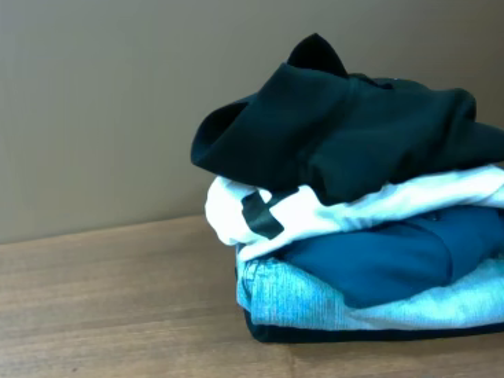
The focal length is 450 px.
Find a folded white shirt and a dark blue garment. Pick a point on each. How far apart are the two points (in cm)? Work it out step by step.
Folded white shirt: at (364, 204), depth ≈ 33.6 cm
Dark blue garment: at (419, 252), depth ≈ 32.0 cm
Offset in the image plane ≈ 4.9 cm
Depth offset = 33.6 − 32.0 = 1.6 cm
Total distance = √(offset in the image plane² + depth offset²) = √(4.9² + 1.6²) = 5.2 cm
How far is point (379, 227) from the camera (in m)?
0.343
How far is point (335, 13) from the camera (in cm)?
51.2
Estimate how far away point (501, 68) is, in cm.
55.6
